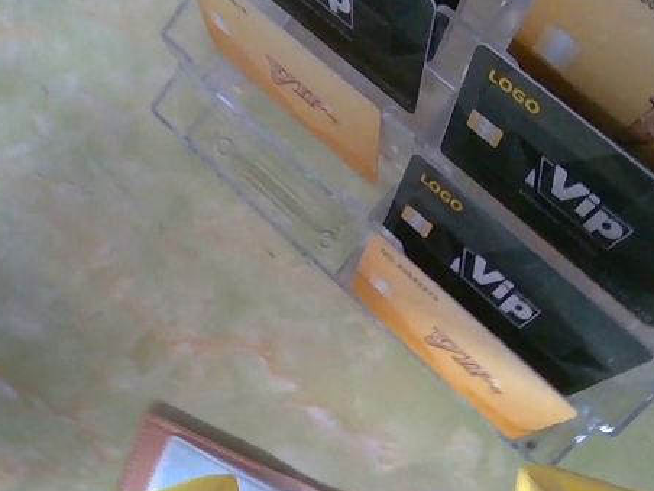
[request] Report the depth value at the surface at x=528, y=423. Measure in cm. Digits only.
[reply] 18.8
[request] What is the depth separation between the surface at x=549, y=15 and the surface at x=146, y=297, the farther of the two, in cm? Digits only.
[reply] 12.8
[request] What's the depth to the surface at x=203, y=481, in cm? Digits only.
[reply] 8.5
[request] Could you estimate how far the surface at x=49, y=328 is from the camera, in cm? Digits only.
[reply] 26.5
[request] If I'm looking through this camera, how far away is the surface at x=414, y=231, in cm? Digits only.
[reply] 18.4
